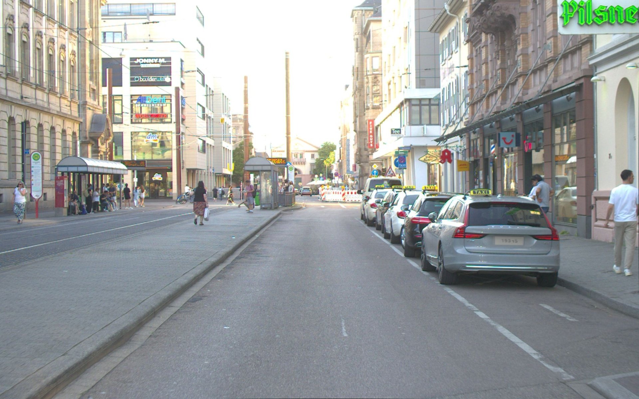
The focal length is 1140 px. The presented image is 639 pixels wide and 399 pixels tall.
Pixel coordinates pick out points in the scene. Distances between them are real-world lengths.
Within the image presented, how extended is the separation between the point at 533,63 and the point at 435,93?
40524mm

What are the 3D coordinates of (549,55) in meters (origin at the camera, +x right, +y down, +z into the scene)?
(7.39, -4.44, 36.24)

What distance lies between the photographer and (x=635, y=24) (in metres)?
23.5

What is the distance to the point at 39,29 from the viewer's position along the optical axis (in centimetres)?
6811

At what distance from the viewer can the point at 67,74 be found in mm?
75897

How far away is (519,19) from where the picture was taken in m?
39.1

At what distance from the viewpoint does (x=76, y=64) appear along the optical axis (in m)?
78.6

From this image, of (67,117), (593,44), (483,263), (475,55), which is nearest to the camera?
(483,263)

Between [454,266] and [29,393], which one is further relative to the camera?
[454,266]

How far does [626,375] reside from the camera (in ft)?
32.0

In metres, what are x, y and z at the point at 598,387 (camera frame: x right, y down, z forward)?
(2.25, 1.53, 9.13)

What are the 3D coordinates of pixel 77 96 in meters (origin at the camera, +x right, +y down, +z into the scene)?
(-16.37, -6.70, 77.72)

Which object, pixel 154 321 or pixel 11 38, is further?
pixel 11 38

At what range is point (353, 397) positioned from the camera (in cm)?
856

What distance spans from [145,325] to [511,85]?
3169cm

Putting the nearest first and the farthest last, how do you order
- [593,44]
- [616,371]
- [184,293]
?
[616,371], [184,293], [593,44]

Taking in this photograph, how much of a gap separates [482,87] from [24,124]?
92.3 ft

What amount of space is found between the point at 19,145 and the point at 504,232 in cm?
5163

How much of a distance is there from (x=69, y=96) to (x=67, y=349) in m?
68.6

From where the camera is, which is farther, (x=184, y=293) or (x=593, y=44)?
(x=593, y=44)

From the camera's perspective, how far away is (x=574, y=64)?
32.2 meters

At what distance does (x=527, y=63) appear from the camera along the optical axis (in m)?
40.6

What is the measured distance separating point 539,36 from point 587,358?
27740 millimetres
